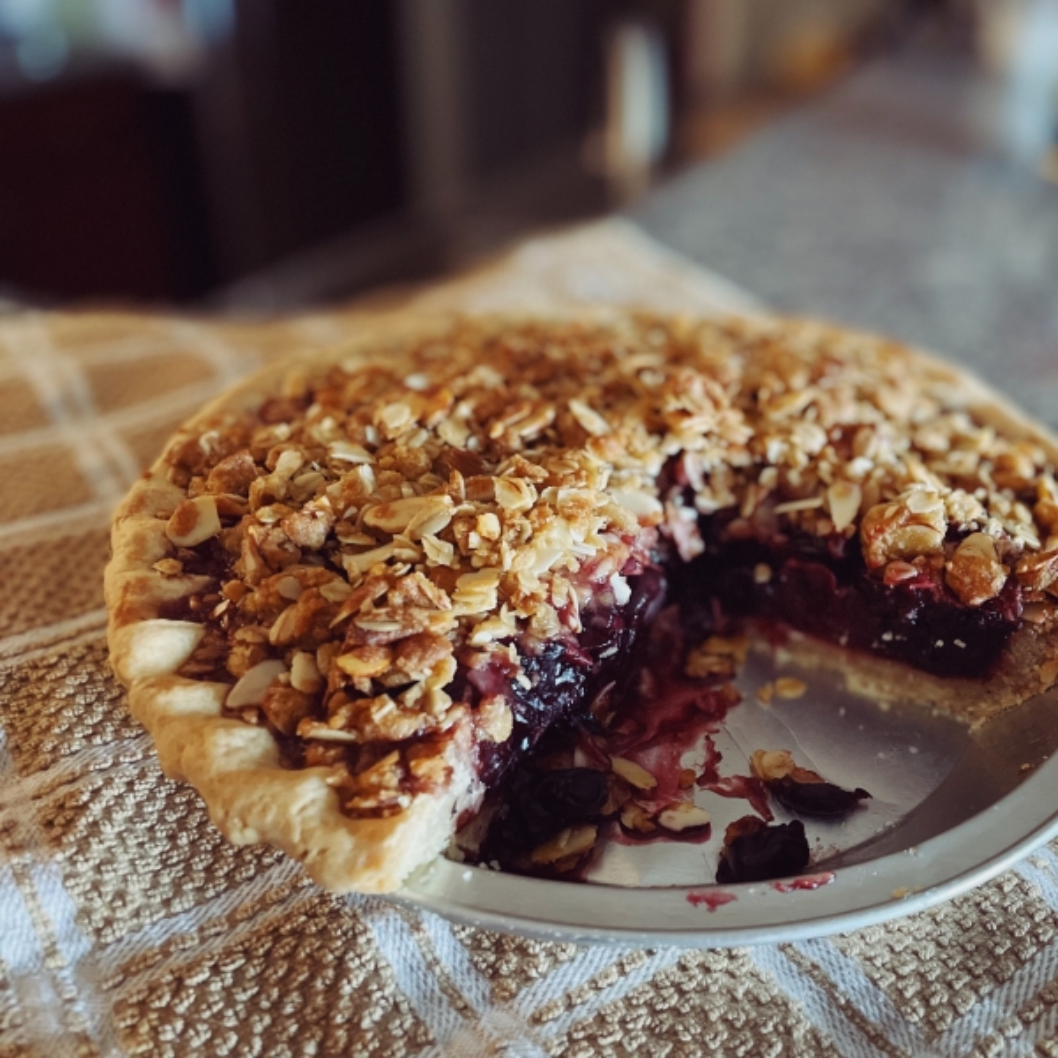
### Could you estimate how far the sliced almond near x=566, y=845 is from the camera?
(A) 350 millimeters
(B) 126 millimeters
(C) 210 millimeters
(D) 75 millimeters
(A)

### Find out if pixel x=127, y=376 is farther than 360 millimeters from the camera
(A) No
(B) Yes
(B)

### From where this photo was taken, how far away is pixel x=769, y=896?
(A) 324 millimeters
(B) 505 millimeters
(A)

### Is pixel x=270, y=873 nearer the camera than pixel x=935, y=429, or is it the reverse?
(A) pixel x=935, y=429
(B) pixel x=270, y=873
(B)

### Work out how far the sliced almond near x=566, y=845 is from pixel x=127, y=376.
(A) 245 millimeters
(B) 161 millimeters
(A)

### Find the distance between pixel x=270, y=873 and pixel x=935, y=429.
(A) 112 millimeters
(B) 205 millimeters
(C) 61 millimeters
(B)

